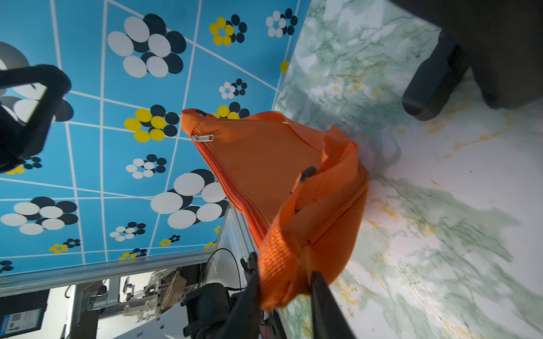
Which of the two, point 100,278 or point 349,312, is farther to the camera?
point 100,278

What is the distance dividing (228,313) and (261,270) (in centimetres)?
34.8

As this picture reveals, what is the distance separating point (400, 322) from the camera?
0.199 metres

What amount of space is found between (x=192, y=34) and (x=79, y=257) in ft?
2.078

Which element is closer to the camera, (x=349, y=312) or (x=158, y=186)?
(x=349, y=312)

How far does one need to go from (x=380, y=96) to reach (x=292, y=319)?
35.4cm

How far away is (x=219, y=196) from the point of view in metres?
0.640

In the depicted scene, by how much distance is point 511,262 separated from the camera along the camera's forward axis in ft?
0.456

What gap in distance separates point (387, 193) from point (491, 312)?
11.4 centimetres

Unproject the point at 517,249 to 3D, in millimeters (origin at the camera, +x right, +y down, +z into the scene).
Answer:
(178, 54, 137)

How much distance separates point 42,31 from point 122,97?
122 millimetres

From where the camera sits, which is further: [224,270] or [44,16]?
[224,270]

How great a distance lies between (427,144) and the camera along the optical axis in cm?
18.9

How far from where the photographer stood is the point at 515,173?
14.0cm

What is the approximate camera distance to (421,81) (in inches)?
6.89

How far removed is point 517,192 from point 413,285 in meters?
0.112

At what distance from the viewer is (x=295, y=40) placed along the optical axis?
465 millimetres

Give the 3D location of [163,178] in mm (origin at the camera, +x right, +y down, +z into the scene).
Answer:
(-282, 23, 540)

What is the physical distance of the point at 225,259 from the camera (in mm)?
639

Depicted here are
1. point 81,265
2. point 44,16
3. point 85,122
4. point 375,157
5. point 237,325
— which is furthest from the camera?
point 81,265

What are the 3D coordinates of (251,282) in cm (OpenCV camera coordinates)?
(-0.8, 4.5, 8.5)

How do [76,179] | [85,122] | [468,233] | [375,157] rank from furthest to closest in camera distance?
1. [76,179]
2. [85,122]
3. [375,157]
4. [468,233]

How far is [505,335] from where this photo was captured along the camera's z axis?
139 millimetres
